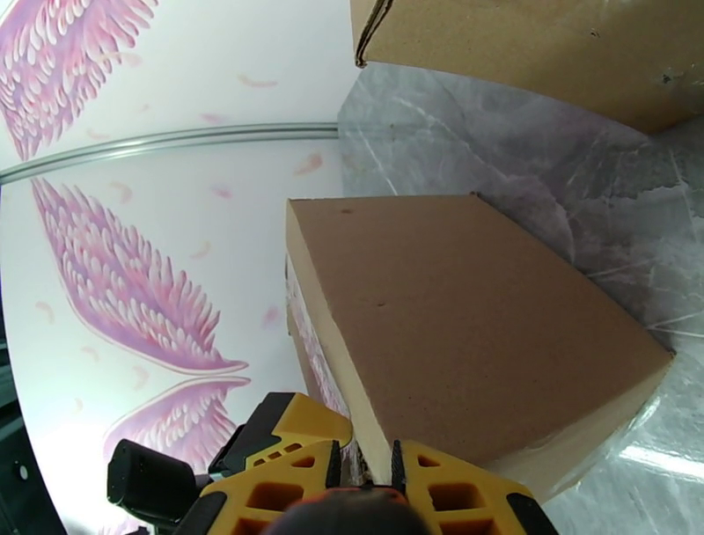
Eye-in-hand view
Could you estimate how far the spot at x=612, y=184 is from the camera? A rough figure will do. 175 mm
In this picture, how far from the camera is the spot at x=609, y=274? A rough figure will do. 184 mm
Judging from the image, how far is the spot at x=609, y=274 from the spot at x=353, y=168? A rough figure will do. 551 mm
